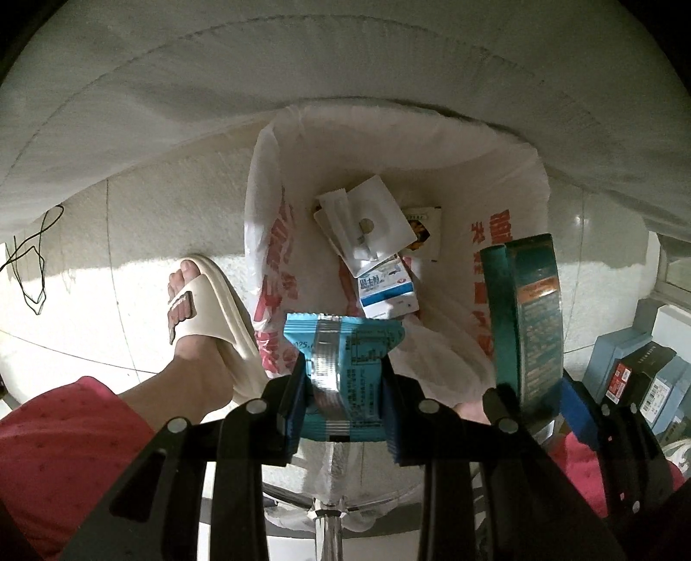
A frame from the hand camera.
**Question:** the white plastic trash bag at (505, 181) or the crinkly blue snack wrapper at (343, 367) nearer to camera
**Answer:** the crinkly blue snack wrapper

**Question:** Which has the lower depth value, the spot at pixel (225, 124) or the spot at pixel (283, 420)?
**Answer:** the spot at pixel (283, 420)

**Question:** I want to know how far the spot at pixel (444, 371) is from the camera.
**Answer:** 207 mm

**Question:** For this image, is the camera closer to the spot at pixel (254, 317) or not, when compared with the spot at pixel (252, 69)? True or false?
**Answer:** false

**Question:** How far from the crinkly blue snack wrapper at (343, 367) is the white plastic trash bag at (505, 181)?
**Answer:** 209 mm

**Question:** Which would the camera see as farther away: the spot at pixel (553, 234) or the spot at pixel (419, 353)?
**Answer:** the spot at pixel (553, 234)

